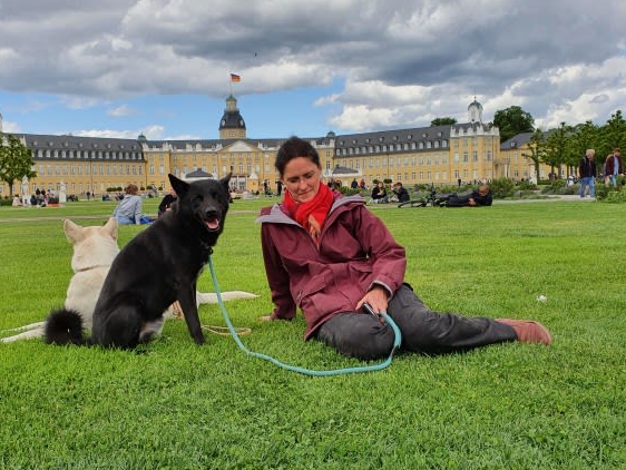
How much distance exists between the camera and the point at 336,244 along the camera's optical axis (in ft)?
15.5

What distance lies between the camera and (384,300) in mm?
4257

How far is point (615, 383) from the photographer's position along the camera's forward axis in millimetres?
3619

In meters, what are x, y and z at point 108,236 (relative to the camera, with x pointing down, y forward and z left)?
(0.02, 5.84, 1.86)

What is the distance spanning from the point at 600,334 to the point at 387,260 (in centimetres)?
168

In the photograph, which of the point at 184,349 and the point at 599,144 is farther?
the point at 599,144

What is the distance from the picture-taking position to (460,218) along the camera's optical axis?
1940 centimetres

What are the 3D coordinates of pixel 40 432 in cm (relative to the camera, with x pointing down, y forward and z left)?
(96, 311, 133)

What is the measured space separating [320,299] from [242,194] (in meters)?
58.1

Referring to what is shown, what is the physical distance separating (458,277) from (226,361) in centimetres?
441

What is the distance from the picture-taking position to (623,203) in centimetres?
2403

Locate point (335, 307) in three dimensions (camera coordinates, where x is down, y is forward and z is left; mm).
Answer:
(501, 4443, -156)

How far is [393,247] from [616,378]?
161 cm

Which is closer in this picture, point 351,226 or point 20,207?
point 351,226

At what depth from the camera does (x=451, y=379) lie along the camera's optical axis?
147 inches

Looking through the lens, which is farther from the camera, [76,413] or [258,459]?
[76,413]

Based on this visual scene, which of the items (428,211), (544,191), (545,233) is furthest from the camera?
(544,191)

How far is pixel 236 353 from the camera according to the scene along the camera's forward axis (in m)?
4.43

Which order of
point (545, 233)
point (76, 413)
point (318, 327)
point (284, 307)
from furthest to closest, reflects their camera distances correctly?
point (545, 233) > point (284, 307) > point (318, 327) > point (76, 413)

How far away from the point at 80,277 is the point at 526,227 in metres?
11.8

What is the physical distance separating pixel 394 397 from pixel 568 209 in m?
19.3

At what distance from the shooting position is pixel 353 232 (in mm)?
4792

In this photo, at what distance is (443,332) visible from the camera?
4158 millimetres
